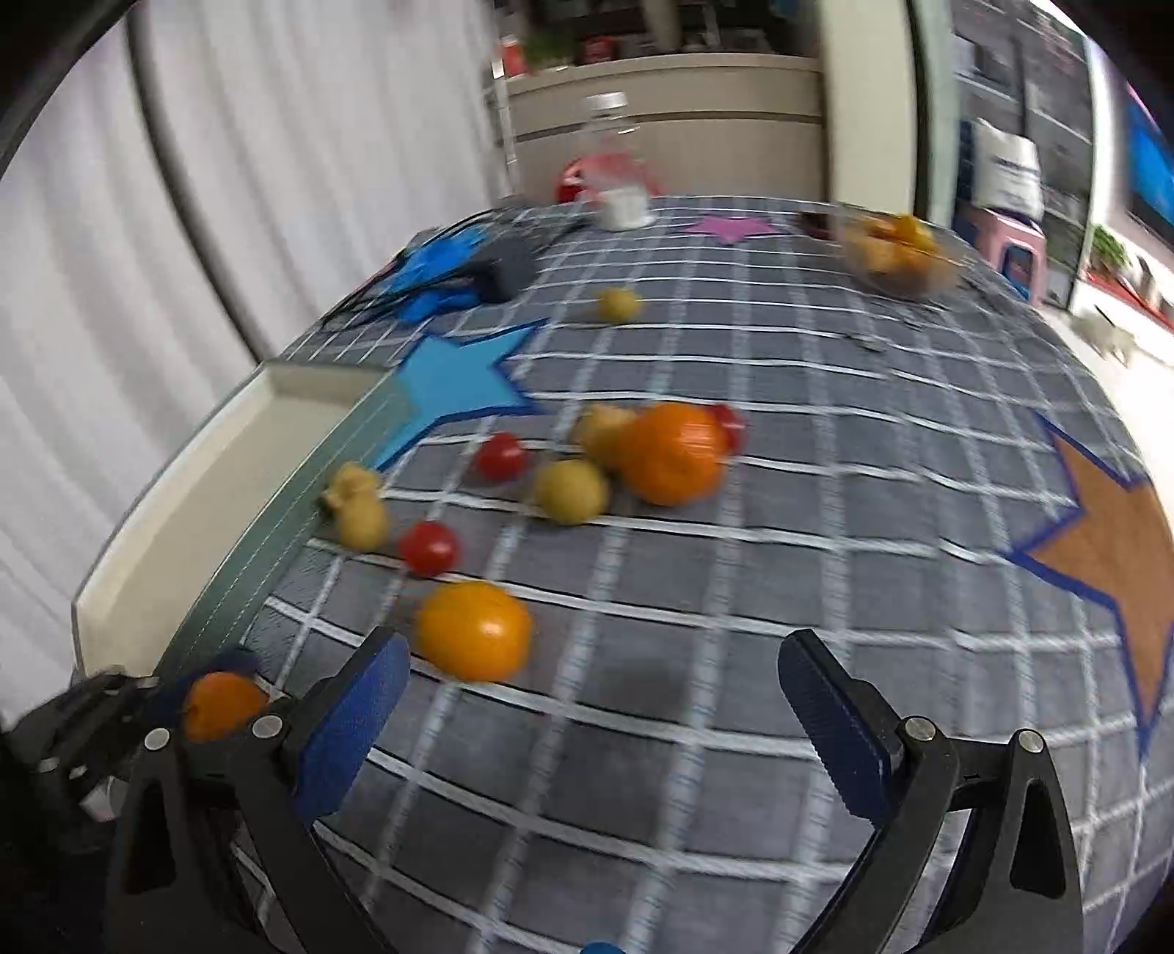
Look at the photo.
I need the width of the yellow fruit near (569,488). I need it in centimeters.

2.7

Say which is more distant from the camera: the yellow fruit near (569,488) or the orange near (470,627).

yellow fruit

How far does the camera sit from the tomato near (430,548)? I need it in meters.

0.156

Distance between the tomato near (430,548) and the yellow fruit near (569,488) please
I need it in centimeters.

5.5

